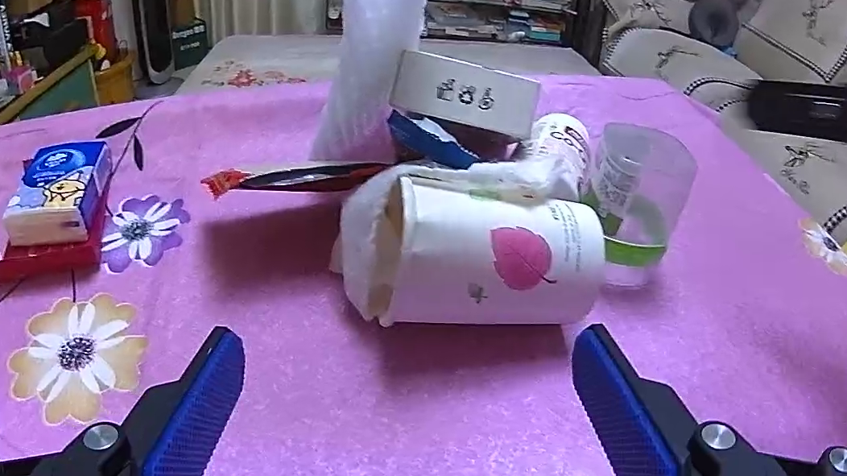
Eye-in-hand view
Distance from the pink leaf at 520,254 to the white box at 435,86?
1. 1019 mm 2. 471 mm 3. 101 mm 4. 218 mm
3
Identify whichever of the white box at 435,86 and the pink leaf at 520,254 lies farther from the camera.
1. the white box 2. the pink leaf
1
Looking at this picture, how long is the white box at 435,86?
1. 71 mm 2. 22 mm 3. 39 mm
1
